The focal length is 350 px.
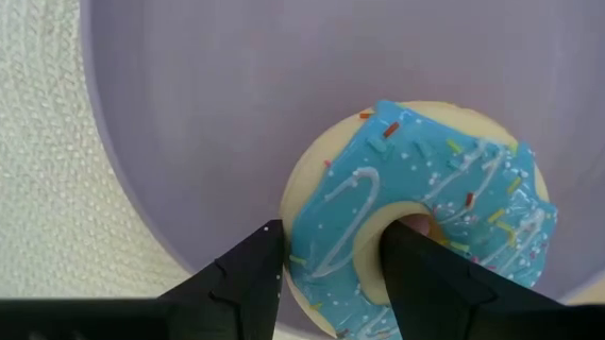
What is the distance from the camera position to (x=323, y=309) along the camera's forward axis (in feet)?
0.321

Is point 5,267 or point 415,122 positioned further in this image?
point 5,267

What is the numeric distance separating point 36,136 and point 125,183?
5.2 centimetres

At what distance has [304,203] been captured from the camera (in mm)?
92

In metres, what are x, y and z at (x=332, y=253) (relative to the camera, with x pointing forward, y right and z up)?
(0.091, 0.008, -0.022)

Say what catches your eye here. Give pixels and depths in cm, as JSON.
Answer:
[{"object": "large blue-iced donut", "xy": [471, 194], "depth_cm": 8.8}]

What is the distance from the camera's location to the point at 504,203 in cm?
8.9

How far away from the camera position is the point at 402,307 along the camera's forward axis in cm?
8.7

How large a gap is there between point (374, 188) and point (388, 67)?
5.4cm

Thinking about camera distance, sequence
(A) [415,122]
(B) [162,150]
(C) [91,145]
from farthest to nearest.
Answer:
(C) [91,145]
(B) [162,150]
(A) [415,122]

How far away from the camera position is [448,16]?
115 mm

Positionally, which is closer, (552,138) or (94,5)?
(94,5)

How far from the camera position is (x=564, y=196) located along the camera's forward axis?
0.130 meters

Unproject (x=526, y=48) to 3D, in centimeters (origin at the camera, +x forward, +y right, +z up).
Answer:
(11.9, 7.8, 4.2)

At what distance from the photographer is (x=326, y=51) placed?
0.386 feet

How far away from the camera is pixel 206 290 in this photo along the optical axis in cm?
6.2

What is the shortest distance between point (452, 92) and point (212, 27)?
0.085 meters
